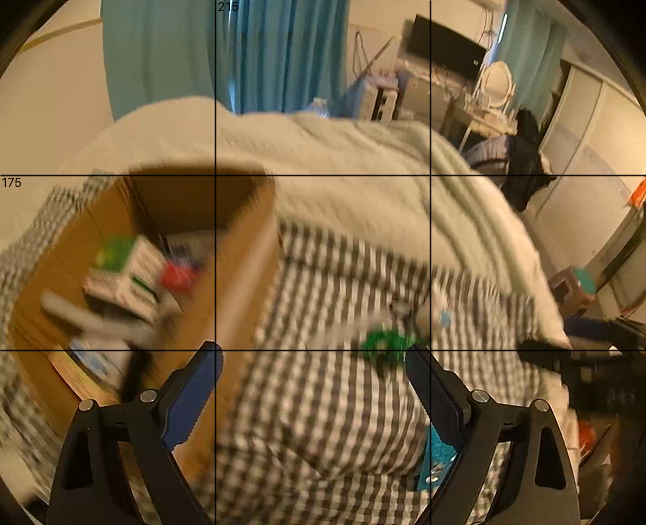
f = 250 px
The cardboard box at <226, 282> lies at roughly 18.2 centimeters from the camera.
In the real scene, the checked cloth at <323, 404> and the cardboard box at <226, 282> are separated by 15.6 centimeters, point to point.
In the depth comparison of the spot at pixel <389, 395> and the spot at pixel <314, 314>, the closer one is the spot at pixel <389, 395>.
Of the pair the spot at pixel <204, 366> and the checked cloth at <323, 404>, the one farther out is the checked cloth at <323, 404>.
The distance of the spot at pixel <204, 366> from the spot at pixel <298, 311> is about 23.1 centimeters.
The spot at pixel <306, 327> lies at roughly 30.6 centimeters from the camera.
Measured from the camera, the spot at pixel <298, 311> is 31.5 centimeters away.
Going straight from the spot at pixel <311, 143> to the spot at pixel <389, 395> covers 55.3 centimeters.
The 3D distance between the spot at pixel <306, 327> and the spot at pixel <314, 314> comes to 2.2 centimeters.
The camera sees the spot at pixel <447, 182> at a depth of 49.5 centimeters.
